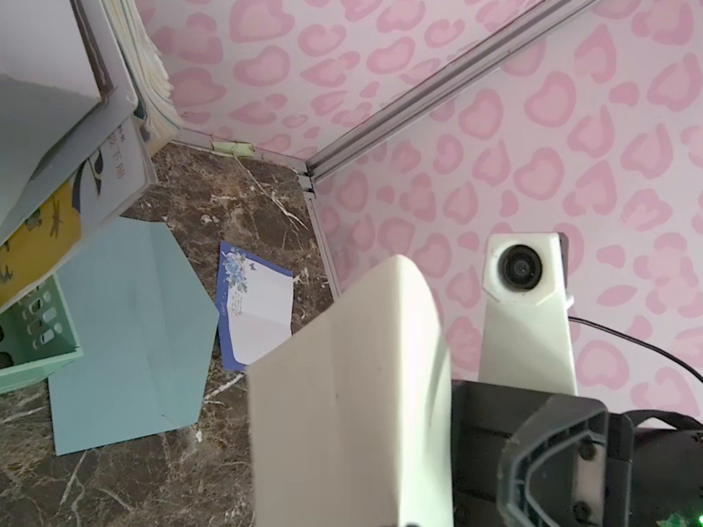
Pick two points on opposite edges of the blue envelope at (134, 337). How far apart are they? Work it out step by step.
Actual size ≈ 21.9 cm
Edges: (126, 439), (144, 222)
Apparent size = √((144 − 126)² + (439 − 222)²) = 218 px
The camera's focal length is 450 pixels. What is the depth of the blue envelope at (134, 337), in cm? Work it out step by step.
Distance = focal length × actual size / apparent size = 450 × 21.9 / 218 = 45.2 cm
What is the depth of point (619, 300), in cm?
62.7
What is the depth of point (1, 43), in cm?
18.2
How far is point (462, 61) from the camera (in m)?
0.68
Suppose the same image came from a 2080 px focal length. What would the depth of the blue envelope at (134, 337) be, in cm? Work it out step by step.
Distance = focal length × actual size / apparent size = 2080 × 21.9 / 218 = 209.0 cm
